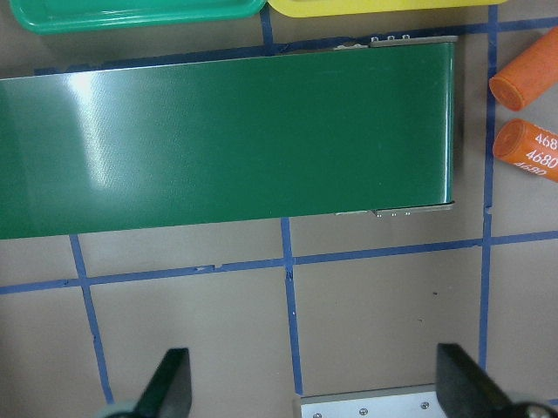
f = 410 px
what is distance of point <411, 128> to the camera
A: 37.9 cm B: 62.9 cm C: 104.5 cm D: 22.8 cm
A
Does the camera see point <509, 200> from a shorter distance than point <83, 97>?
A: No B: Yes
A
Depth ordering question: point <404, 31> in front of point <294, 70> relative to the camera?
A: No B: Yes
A
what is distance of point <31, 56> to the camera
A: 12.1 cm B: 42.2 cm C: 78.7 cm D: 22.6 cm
B
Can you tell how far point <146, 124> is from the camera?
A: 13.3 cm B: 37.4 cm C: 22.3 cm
B
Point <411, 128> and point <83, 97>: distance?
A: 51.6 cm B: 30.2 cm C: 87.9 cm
B
